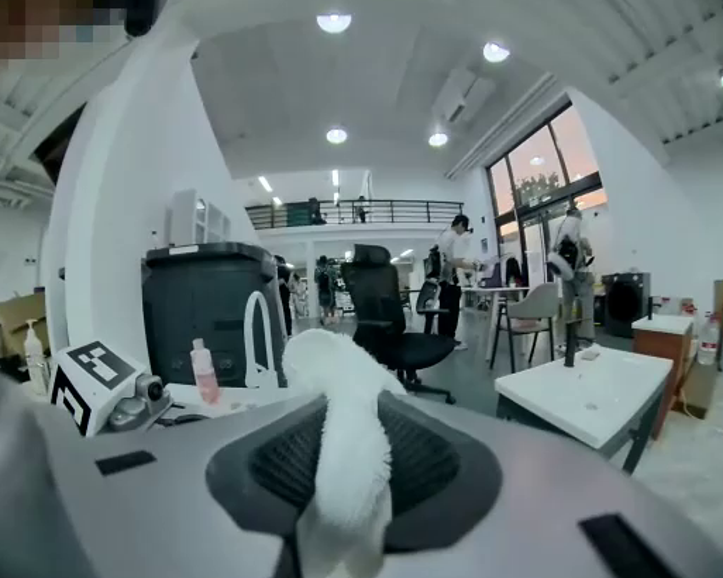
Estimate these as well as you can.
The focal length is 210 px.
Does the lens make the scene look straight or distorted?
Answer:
Distorted, with a strong fisheye curve
Who's closer to the camera, the spot at pixel (209, 191) or the spot at pixel (433, 136)?
Answer:
The spot at pixel (209, 191).
Which one is more distant from the lens: the spot at pixel (509, 262) or the point at (340, 444)?
Answer:
The spot at pixel (509, 262).
Is the spot at pixel (295, 209) further back in the scene than the spot at pixel (229, 222)? Yes or no?
Answer:
Yes.
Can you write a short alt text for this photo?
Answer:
Fisheye view of a white, high-ceilinged workspace with people, desks and an office chair.
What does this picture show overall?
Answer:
A wide, curved view of a bright indoor workspace with a fuzzy white object on a grey and black surface up close, and chairs, tables, a big black bin and several people behind it.
How much farther than the spot at pixel (547, 355) is the spot at pixel (322, 199) from the camera?
Answer:
4.48 meters.
